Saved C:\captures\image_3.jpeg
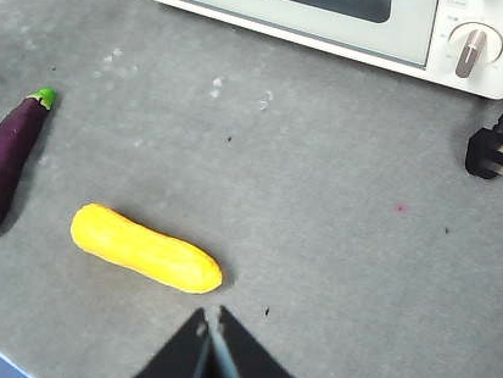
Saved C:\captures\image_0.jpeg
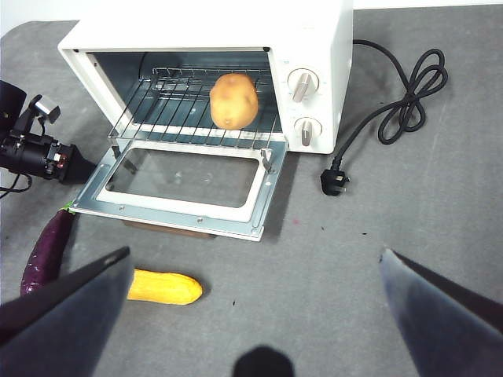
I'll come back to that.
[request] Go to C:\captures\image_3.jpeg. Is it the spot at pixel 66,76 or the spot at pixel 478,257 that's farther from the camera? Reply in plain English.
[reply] When the spot at pixel 66,76 and the spot at pixel 478,257 are compared by camera distance, the farther is the spot at pixel 66,76.
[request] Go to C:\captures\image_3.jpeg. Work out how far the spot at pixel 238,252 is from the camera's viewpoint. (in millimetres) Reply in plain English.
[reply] The depth at the spot at pixel 238,252 is 436 mm.
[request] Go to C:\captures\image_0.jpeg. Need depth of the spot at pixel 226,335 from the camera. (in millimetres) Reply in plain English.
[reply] The spot at pixel 226,335 lies at roughly 411 mm from the camera.
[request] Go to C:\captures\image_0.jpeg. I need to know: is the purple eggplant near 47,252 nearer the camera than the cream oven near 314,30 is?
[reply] no
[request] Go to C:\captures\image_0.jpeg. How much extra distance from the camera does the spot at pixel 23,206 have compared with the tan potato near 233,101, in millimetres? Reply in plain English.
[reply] The additional distance from the camera to the spot at pixel 23,206, beyond the tan potato near 233,101, is 144 mm.
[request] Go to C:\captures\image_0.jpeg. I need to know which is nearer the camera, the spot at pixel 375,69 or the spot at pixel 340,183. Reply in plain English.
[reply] Of the spot at pixel 375,69 and the spot at pixel 340,183, nearest the camera position is the spot at pixel 340,183.
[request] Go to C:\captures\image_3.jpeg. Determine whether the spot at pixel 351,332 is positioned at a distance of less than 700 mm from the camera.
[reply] yes
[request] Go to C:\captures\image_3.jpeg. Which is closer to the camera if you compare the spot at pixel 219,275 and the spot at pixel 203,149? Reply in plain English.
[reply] Looking at the spot at pixel 219,275 and the spot at pixel 203,149, what sits nearer the lens is the spot at pixel 219,275.
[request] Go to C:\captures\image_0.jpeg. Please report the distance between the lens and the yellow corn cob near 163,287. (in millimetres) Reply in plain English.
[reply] The photo places the yellow corn cob near 163,287 at a depth of 424 mm.
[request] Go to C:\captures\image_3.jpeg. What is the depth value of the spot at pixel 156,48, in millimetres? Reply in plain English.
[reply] The z-distance from the camera to the spot at pixel 156,48 is 561 mm.
